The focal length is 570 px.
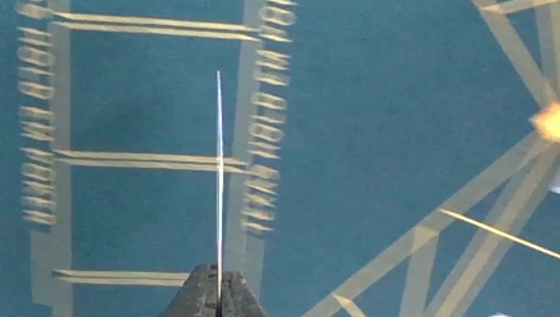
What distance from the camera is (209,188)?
283 mm

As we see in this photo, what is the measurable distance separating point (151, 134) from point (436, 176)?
14.6 cm

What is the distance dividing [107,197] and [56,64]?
6.7 centimetres

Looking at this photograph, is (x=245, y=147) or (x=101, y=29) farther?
(x=245, y=147)

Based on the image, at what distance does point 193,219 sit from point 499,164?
161 mm

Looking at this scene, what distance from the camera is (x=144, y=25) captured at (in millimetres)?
260

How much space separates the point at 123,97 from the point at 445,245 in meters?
0.18

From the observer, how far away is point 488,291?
324mm

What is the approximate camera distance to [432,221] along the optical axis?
308 millimetres

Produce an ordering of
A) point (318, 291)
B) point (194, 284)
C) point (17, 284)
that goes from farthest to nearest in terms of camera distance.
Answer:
point (318, 291) → point (17, 284) → point (194, 284)

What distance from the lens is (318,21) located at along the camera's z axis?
273 millimetres

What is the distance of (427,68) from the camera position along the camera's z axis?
0.944 feet

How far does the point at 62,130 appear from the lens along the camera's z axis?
264 millimetres

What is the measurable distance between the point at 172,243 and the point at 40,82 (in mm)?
100

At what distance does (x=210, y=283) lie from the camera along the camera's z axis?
5.11 inches

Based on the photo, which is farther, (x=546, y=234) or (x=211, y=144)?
(x=546, y=234)

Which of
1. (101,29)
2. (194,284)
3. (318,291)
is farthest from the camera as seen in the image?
(318,291)

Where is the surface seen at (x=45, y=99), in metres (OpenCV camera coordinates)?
(-0.109, -0.027, 0.259)

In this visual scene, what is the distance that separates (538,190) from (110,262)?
22.8cm

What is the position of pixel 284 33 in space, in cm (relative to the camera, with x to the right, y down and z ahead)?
(0.1, -5.7, 27.2)

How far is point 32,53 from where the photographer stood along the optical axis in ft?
0.83

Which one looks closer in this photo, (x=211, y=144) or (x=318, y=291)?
(x=211, y=144)

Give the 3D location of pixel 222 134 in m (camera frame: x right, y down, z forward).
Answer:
(-0.028, -0.011, 0.278)
